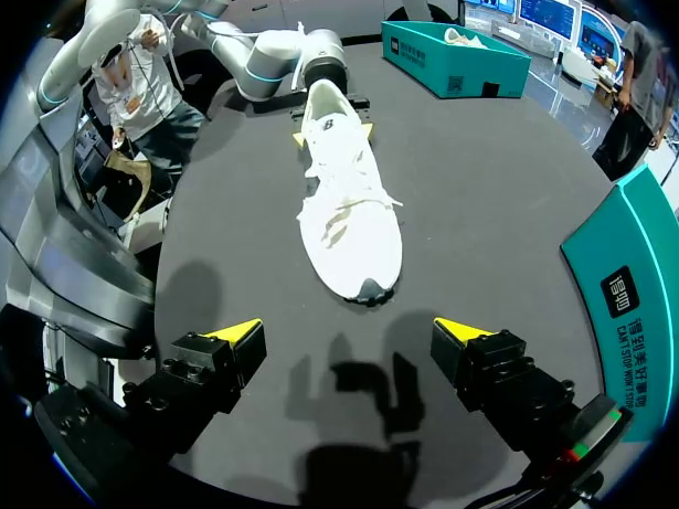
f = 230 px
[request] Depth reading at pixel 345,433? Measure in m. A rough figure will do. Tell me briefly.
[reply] Pixel 345,433 appears at a camera distance of 0.19 m.
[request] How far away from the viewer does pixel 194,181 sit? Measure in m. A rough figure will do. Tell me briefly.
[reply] Relative to the camera, pixel 194,181 sits at a depth of 0.40 m.
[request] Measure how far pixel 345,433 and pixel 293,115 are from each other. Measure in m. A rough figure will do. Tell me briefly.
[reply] From pixel 345,433 to pixel 293,115 it is 0.45 m.
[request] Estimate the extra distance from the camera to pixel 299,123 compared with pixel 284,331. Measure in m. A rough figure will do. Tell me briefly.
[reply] Taking pixel 284,331 as the reference, pixel 299,123 is farther away by 0.09 m.
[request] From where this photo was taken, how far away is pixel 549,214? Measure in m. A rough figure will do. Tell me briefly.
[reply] Looking through the camera, pixel 549,214 is about 0.25 m away.
